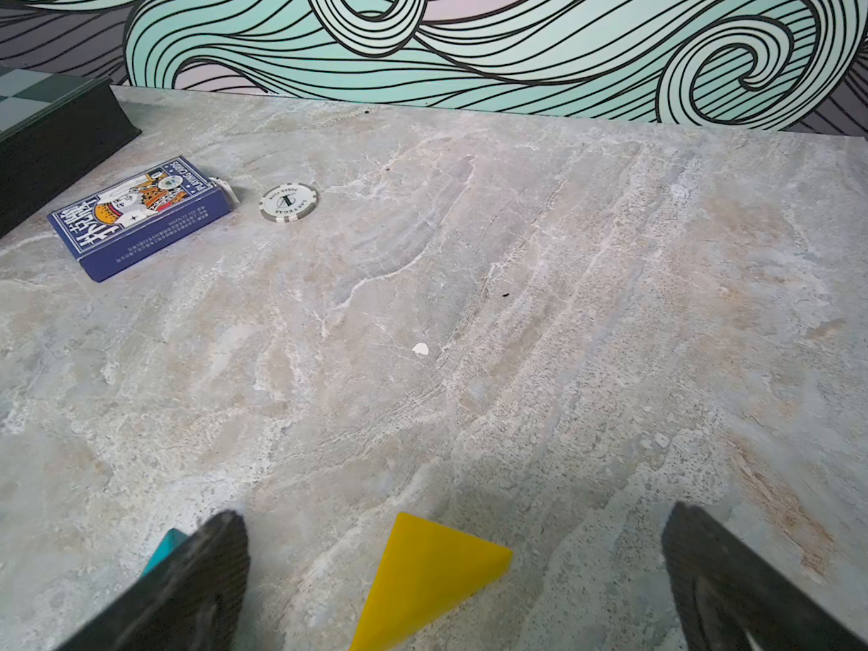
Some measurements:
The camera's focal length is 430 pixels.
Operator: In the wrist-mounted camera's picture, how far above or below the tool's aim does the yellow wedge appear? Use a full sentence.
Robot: In the gripper's frame, the yellow wedge sits relative to its pointing line, up or down, at 0.050m down.
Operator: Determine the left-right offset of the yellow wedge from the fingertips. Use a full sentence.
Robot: The lateral shift required before the jaws line up with the yellow wedge is 0.009m left.
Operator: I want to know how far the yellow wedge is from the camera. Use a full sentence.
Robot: From where the picture was taken, the yellow wedge is about 0.144m away.
